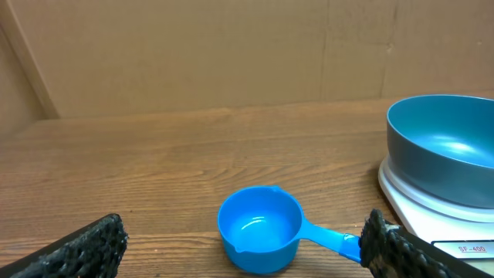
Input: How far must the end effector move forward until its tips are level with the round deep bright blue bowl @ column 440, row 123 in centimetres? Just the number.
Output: 24.9
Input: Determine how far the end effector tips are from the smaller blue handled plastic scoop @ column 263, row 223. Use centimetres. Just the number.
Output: 21.2
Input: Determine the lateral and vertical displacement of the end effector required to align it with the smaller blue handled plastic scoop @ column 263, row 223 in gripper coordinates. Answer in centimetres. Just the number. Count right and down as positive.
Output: (1.9, 14.7)
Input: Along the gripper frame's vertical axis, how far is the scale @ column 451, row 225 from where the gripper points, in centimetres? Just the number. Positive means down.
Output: 12.1
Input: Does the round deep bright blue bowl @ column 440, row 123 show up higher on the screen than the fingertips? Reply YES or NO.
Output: YES
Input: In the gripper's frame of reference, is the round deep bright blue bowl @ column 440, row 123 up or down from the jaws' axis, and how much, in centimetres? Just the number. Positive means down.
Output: 6.0
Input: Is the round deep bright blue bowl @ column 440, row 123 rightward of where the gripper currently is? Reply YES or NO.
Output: YES
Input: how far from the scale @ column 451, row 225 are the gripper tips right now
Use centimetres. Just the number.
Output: 27.3
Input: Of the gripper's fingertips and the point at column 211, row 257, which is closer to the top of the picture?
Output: the gripper's fingertips
